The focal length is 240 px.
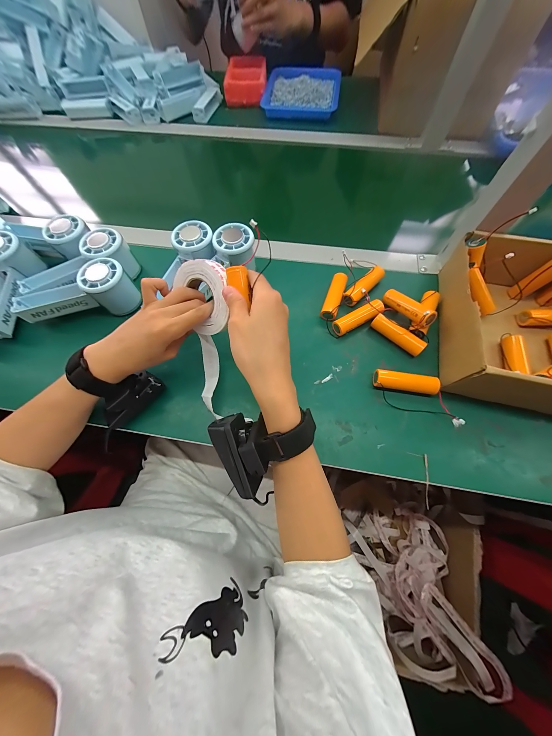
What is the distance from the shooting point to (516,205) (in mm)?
266

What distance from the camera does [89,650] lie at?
5.64 inches

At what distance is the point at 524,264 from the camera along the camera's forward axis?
31.5 centimetres

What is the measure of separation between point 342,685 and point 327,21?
115.8cm

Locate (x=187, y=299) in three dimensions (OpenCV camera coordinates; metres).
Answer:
(-0.098, -0.075, 0.260)

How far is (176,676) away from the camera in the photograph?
0.442 ft

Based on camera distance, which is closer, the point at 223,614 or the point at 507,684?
the point at 223,614

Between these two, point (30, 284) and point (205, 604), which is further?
point (30, 284)

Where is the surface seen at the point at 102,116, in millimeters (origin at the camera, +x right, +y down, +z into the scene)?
(-415, -602, 566)

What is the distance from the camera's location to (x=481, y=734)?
63.9 cm

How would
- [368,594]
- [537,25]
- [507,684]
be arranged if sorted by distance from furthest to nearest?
[507,684], [537,25], [368,594]

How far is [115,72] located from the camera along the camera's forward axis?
549mm

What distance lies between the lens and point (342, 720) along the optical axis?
119 mm

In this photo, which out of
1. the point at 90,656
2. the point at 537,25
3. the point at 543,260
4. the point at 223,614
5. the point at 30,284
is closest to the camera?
the point at 90,656

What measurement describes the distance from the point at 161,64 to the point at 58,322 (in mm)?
660

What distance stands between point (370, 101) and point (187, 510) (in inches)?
39.62

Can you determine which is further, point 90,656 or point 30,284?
point 30,284

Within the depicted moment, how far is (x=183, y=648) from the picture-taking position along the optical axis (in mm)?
145

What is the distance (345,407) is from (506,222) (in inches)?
11.44

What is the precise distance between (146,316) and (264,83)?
70.9 centimetres

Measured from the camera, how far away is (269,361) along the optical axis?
191 mm

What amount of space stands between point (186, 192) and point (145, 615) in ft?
3.49

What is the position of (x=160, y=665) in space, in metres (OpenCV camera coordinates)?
(-0.069, 0.178, 0.142)
